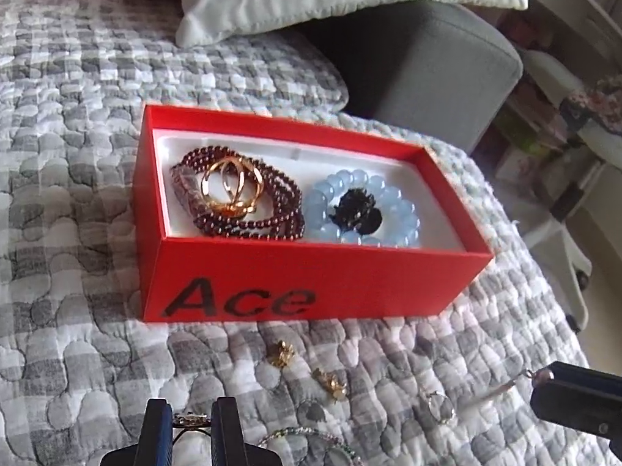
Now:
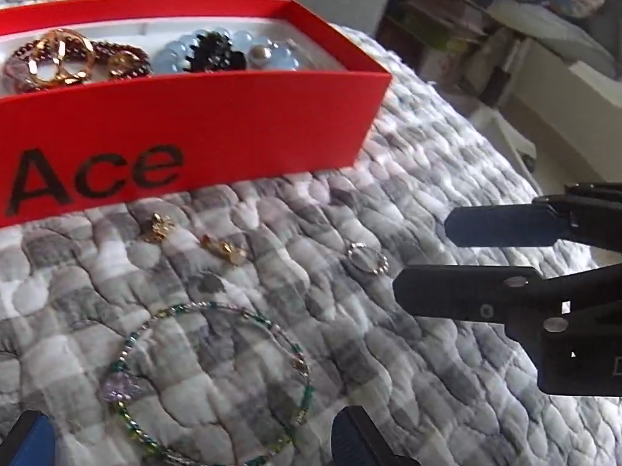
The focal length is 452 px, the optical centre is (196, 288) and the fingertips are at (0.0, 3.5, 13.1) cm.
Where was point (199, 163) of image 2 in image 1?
[324, 303]
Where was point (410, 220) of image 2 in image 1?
[472, 374]
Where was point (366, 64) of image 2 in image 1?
[478, 244]
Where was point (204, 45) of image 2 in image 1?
[352, 200]
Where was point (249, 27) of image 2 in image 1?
[382, 169]
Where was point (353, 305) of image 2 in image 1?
[414, 446]
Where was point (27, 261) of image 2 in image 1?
[172, 361]
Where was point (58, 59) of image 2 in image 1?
[234, 191]
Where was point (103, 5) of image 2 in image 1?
[265, 123]
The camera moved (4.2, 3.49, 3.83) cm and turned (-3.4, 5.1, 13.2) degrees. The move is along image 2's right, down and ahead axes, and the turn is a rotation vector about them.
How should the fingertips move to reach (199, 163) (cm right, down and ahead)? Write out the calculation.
Match in image 1: (324, 303)
Lens distortion: small
Corrected for the turn = (324, 303) rotated by (3.4, -5.1, -13.2) degrees = (279, 252)
Parallax in y = 252 - 163 = 89 px
Pixels from centre = 252 - 288 = -36 px
Depth = (focal length * move down - pixels from centre * move ahead) / parallax = (452 * 3.49 - (-36) * 3.83) / 89 = (1577.48 - (-137.88)) / 89 = 1715.36 / 89 = 19.3 cm
Right of the camera ≈ 0.1 cm
Down from the camera ≈ -5.5 cm
Offset = (right, down, depth) - fingertips = (0.1, -5.5, 19.3) - (0.0, 3.5, 13.1) = (0.1, -9.0, 6.2) cm
If I closed now, would that point be between the fingertips? no
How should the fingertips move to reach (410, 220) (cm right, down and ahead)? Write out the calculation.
Match in image 1: (472, 374)
Lens distortion: too large to triangulate
Estimated depth ≈ 20.7 cm
Right of the camera ≈ 10.7 cm
Down from the camera ≈ -3.4 cm
Offset = (right, down, depth) - fingertips = (10.7, -3.4, 20.7) - (0.0, 3.5, 13.1) = (10.7, -6.9, 7.6) cm
If I closed now, would that point be between the fingertips? no
